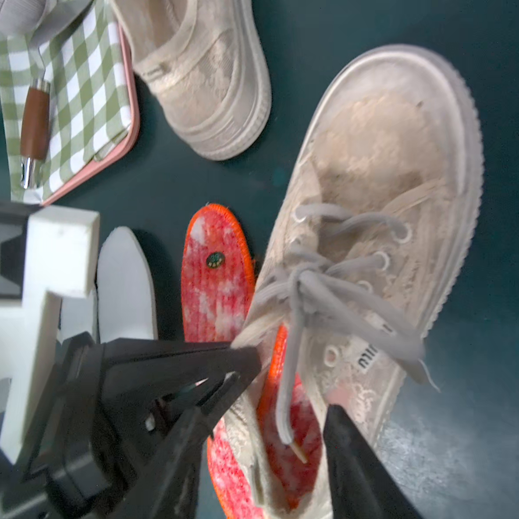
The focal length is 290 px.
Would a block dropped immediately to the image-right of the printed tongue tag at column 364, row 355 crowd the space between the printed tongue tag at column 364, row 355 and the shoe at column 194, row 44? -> no
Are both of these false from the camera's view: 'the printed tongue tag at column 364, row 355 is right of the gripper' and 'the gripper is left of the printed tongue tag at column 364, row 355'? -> no
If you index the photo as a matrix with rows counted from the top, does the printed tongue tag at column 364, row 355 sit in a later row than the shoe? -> yes
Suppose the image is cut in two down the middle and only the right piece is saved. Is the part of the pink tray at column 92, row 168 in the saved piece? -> no
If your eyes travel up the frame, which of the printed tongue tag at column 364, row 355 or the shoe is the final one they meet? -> the shoe
